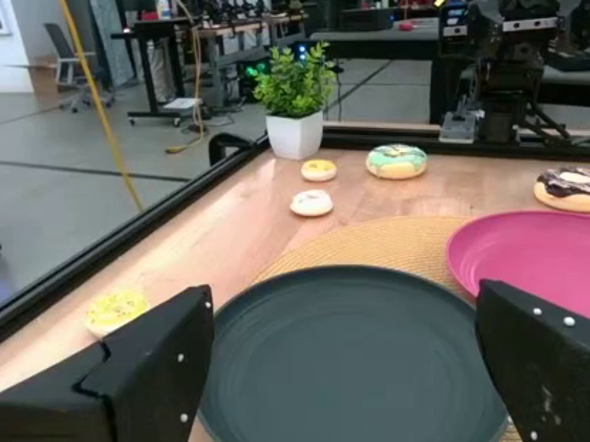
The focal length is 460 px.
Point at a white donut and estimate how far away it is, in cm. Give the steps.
Position in the image: (312, 203)
Edge pixels: (290, 207), (330, 200)
Apparent size = √((330 - 290)² + (207 - 200)²) = 41 px
Real size ≈ 4.8 cm
Distance from the camera = focal length · real size / apparent size = 460 · 4.8 / 41 = 53.9 cm
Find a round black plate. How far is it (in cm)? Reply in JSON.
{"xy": [349, 384], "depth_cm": 28.8}
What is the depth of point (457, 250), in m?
0.41
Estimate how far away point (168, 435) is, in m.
0.08
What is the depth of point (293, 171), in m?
0.68
